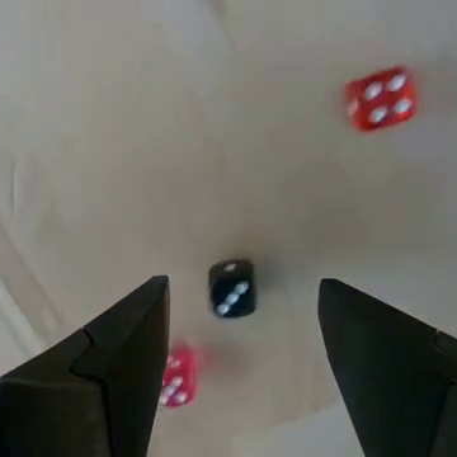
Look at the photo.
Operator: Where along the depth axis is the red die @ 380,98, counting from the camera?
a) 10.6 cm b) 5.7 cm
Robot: a)
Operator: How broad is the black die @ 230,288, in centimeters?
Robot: 1.3 cm
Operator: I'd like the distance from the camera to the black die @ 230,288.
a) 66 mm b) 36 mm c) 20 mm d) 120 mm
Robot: d)
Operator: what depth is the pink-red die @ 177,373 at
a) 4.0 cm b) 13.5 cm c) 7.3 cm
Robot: b)
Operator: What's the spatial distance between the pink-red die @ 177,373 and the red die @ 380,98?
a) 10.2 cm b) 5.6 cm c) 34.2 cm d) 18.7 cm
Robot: a)
